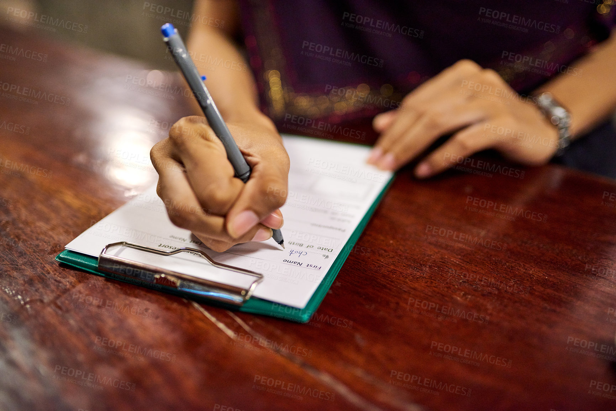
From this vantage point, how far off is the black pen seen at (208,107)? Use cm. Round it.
25

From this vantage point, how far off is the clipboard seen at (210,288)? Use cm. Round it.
25

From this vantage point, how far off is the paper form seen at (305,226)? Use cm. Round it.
32

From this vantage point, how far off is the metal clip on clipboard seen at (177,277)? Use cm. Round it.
26

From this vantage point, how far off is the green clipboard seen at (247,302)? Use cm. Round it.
25

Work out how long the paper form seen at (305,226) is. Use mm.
222

